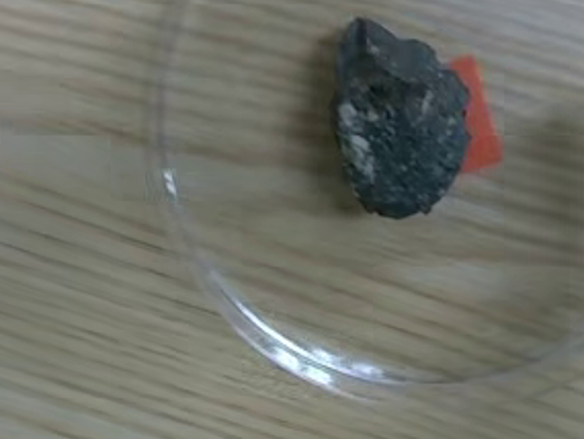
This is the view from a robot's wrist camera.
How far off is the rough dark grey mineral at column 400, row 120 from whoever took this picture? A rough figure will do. The rough dark grey mineral at column 400, row 120 sits about 12 centimeters away.
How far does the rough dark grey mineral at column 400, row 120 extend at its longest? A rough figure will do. Approximately 3 centimeters.
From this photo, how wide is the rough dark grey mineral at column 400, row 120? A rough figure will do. Around 2 centimeters across.
